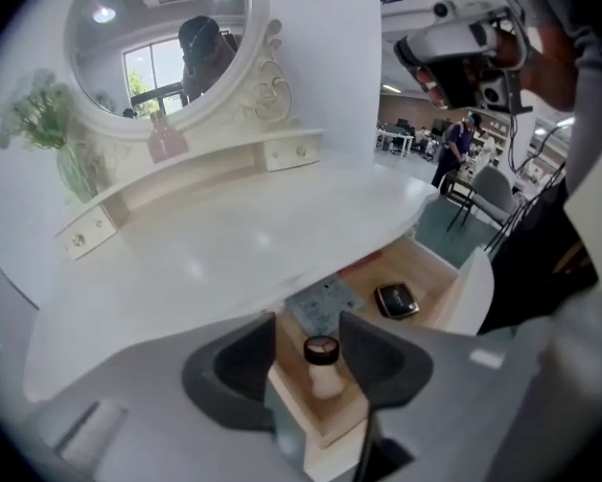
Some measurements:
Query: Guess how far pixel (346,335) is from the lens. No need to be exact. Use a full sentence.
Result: The depth at pixel (346,335) is 8 cm.
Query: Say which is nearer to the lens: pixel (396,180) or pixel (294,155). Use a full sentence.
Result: Of pixel (396,180) and pixel (294,155), the camera is closer to pixel (396,180).
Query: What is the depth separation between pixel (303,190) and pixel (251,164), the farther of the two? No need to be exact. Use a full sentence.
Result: Subtracting the depth of pixel (303,190) from that of pixel (251,164) gives 16 cm.
